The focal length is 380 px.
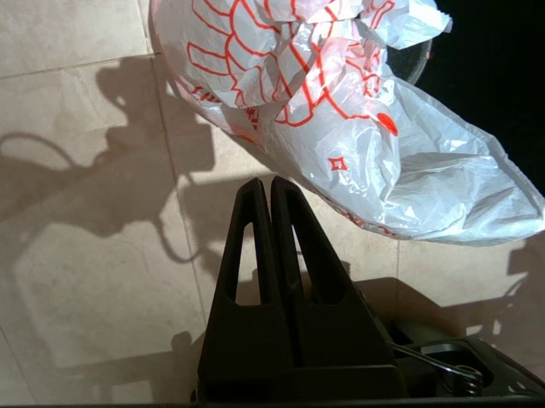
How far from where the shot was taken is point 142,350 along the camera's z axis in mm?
588

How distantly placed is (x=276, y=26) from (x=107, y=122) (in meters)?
0.332

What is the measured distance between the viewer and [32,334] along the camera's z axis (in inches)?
21.46

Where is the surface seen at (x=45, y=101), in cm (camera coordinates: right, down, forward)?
(-27.6, -12.4, 43.8)

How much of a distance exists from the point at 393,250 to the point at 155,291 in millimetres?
362

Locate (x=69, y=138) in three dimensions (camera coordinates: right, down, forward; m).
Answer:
(-0.256, -0.083, 0.456)

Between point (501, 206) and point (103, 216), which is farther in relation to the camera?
point (103, 216)

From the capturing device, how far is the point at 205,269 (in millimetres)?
556

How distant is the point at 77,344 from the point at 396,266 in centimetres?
50.8

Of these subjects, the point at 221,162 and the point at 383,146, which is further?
the point at 221,162

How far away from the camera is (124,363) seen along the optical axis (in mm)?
591

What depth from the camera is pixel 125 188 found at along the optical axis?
1.605ft

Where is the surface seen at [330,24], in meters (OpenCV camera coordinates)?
(0.029, -0.092, 0.202)

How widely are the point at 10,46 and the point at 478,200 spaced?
1.619ft

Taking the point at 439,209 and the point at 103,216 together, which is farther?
the point at 103,216

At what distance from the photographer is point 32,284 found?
517mm

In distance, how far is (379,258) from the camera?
59.9 cm

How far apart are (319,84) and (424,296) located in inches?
21.01

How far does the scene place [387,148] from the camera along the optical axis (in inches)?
9.07

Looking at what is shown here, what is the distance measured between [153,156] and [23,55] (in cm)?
18.7

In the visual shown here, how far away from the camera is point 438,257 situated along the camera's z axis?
618 millimetres
